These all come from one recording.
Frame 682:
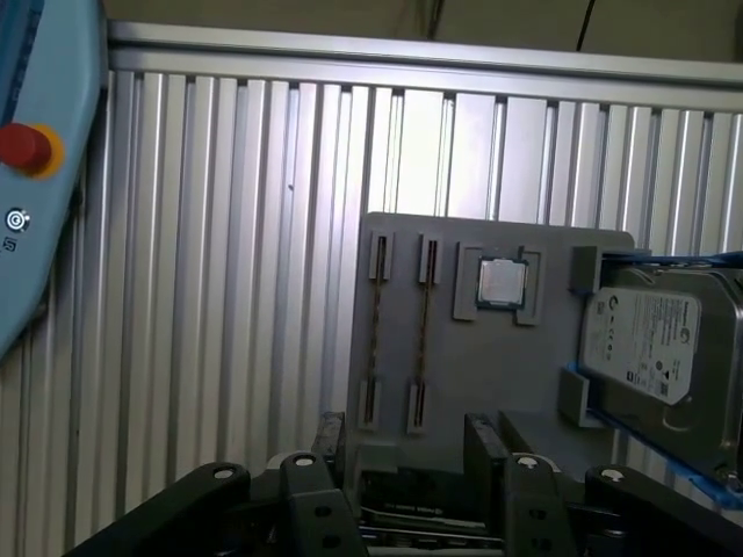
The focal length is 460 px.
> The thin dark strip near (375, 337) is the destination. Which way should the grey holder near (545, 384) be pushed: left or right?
Left.
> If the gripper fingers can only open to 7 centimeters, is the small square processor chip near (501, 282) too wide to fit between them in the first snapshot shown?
No.
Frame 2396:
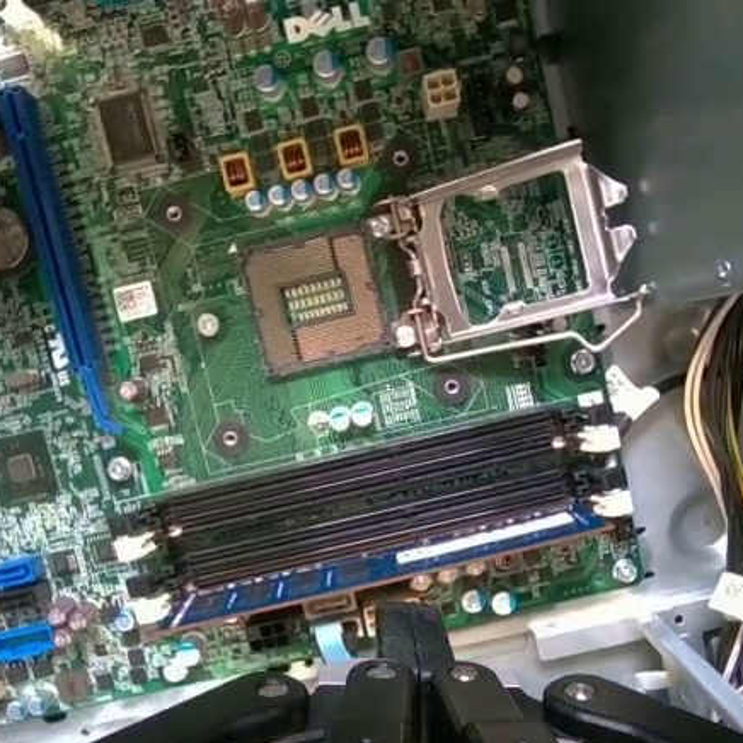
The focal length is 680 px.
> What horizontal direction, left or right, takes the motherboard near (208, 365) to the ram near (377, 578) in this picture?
Right.
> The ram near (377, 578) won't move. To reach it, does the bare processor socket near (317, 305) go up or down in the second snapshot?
Down.
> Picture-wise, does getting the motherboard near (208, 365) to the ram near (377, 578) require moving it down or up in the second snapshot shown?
Down.
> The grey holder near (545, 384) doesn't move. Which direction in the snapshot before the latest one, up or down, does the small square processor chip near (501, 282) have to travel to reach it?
Down.
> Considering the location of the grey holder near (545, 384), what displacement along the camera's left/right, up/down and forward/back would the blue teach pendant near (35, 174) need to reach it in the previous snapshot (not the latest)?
Right: 36.0 centimeters; down: 15.1 centimeters; forward: 3.9 centimeters.
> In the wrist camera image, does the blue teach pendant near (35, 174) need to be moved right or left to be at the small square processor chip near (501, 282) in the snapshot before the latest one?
Right.
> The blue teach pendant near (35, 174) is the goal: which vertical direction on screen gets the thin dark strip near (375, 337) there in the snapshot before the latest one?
Up.
